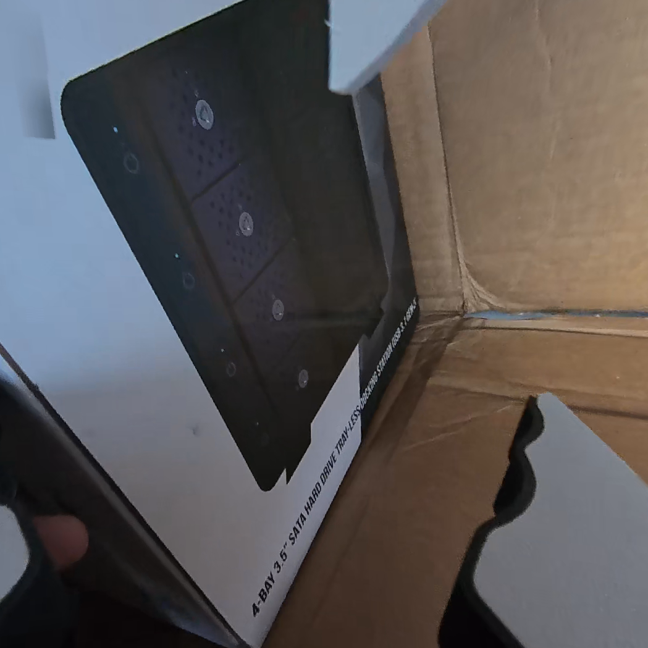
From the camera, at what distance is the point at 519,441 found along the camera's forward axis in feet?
0.361

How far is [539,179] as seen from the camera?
0.882 ft

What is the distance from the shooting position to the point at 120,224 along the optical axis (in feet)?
0.426

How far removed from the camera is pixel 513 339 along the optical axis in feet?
0.988

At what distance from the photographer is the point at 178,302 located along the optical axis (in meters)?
0.148

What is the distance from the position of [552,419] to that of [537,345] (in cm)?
19.4

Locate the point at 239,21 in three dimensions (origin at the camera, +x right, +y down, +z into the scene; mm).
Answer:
(-29, -93, 175)

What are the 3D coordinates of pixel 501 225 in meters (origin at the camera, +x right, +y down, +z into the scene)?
(0.089, -0.047, 0.288)

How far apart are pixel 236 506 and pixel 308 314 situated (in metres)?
0.086

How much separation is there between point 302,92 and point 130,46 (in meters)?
0.084

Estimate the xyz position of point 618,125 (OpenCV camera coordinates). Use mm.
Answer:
(120, -78, 245)

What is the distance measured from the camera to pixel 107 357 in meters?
0.124

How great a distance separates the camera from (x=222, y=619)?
165 millimetres

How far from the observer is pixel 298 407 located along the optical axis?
0.693 feet

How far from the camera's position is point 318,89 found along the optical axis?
0.716 ft
